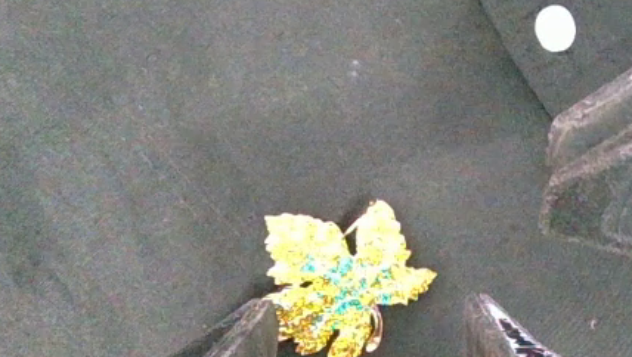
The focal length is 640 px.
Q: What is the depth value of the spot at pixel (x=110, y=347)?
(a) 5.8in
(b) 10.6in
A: (a)
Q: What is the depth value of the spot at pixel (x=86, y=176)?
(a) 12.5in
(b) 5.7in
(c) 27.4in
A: (b)
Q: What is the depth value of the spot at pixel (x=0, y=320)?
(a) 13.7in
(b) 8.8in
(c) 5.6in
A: (c)
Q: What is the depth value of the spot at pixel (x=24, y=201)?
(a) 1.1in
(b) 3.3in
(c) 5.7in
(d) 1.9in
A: (c)
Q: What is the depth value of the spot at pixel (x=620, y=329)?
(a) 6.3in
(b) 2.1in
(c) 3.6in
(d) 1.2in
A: (a)
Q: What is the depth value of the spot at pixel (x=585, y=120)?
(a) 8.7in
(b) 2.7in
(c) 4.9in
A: (c)
